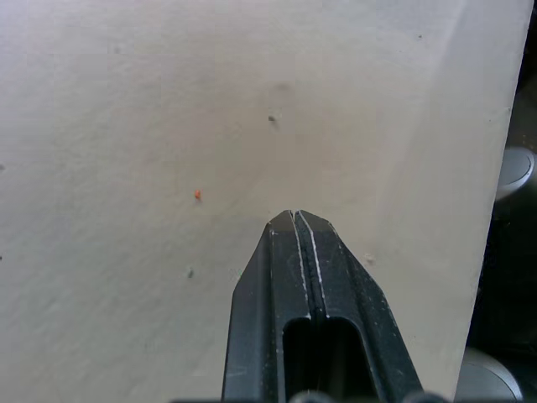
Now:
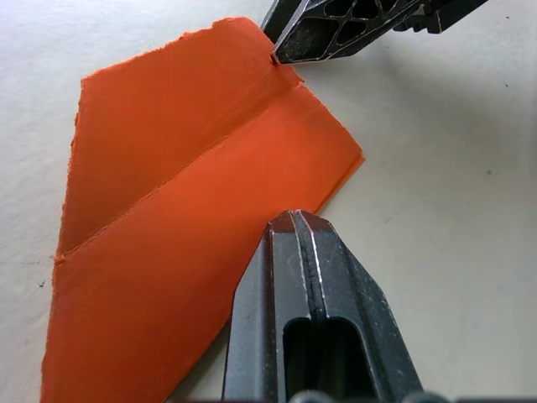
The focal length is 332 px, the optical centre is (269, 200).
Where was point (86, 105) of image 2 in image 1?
out of view
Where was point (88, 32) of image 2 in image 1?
out of view
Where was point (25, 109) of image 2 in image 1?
out of view
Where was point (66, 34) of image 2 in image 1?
out of view
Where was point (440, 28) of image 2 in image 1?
out of view
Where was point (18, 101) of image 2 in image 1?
out of view
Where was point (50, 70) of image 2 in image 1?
out of view
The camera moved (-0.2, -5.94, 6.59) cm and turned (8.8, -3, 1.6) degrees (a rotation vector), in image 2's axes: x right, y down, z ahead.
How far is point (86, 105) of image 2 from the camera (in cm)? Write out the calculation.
Match in image 1: out of view, so can't triangulate
Estimated depth ≈ 10.1 cm
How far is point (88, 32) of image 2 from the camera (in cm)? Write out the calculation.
Match in image 1: out of view, so can't triangulate
Estimated depth ≈ 13.6 cm
